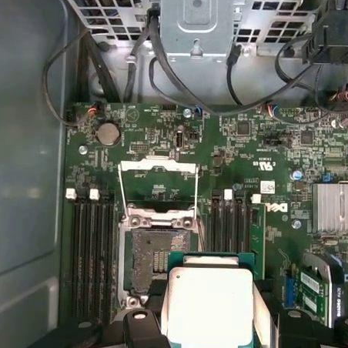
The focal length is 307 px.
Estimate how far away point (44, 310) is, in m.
0.258
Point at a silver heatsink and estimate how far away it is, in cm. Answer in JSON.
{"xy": [341, 208], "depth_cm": 26.5}
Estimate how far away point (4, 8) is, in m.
0.190
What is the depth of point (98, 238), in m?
0.271
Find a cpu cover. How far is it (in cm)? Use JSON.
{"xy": [157, 166], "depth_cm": 27.7}
